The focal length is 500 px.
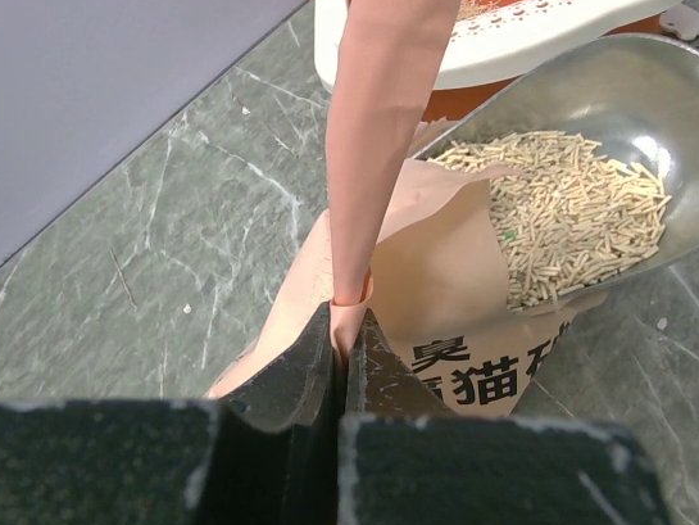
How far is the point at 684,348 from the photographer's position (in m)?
0.304

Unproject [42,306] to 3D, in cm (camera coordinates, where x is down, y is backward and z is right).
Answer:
(4.9, -58.0, -34.7)

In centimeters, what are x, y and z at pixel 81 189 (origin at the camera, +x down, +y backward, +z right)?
(-9.6, -66.7, -35.1)

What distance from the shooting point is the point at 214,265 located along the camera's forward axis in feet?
1.648

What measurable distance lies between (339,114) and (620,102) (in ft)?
0.437

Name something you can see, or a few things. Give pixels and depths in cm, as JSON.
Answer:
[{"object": "metal scoop", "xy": [630, 113], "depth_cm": 18.3}, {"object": "paper bag", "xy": [437, 279], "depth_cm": 16.8}]

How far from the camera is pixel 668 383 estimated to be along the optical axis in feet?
0.980

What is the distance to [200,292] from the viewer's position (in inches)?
19.36

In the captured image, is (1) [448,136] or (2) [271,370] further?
(1) [448,136]

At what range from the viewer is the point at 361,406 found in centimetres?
7.7

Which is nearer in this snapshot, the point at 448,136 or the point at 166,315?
the point at 448,136

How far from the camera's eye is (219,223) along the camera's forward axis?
20.71 inches

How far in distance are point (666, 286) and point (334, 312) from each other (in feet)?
0.954

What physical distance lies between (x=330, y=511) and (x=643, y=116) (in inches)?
6.96

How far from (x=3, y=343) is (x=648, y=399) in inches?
25.07

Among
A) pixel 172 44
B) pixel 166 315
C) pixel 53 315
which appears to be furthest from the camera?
pixel 172 44

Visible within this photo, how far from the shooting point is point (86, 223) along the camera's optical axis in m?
0.621

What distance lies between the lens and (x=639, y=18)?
1.028ft
